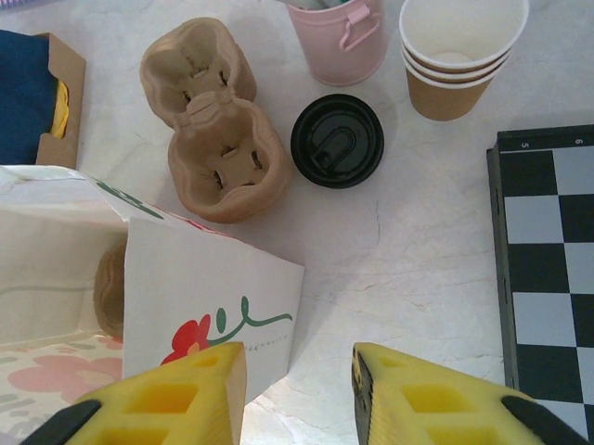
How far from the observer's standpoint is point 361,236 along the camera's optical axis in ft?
1.220

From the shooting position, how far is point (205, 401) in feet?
0.205

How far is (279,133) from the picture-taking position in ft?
1.378

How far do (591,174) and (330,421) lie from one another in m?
0.311

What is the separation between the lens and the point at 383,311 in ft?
1.154

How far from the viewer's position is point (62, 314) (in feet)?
1.168

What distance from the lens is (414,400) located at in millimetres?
70

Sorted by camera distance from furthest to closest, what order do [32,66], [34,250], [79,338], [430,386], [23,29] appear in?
[23,29] → [32,66] → [79,338] → [34,250] → [430,386]

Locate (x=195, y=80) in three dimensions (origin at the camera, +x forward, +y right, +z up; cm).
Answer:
(41.3, -11.1, 16.3)

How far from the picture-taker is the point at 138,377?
0.071 metres

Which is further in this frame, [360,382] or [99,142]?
[99,142]

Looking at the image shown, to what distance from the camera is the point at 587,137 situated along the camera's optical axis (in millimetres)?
300

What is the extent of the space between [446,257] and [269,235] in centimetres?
18.1

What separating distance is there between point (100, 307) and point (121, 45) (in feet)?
1.213

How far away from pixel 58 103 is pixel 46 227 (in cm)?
23.9

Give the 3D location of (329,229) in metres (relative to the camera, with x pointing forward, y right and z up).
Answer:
(0.382, 0.038, -0.006)

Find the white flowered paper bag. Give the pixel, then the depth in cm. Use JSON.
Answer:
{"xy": [214, 288], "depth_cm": 19.5}

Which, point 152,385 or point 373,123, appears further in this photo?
point 373,123
